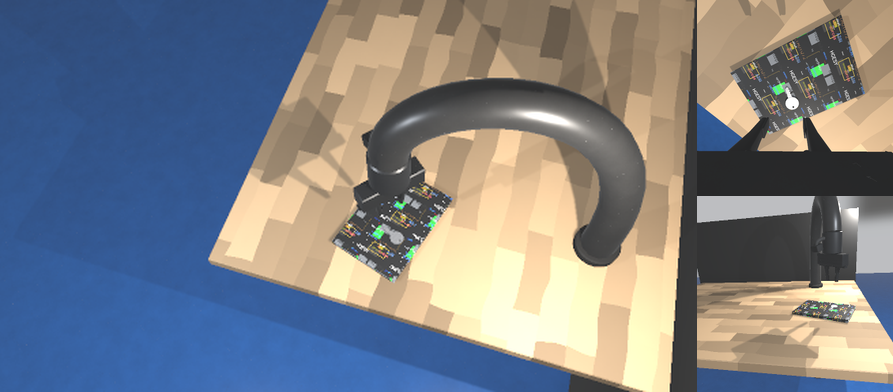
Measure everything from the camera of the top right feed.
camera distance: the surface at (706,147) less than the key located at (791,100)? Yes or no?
no
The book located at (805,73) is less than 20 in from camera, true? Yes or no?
yes
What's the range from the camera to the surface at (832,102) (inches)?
10.0 in from the camera.
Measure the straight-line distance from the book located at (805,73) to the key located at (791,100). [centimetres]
Straight line: 6.3 cm.
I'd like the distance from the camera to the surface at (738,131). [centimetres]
Around 28.5 cm.
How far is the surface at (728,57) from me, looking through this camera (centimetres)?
It's about 23.4 cm away.
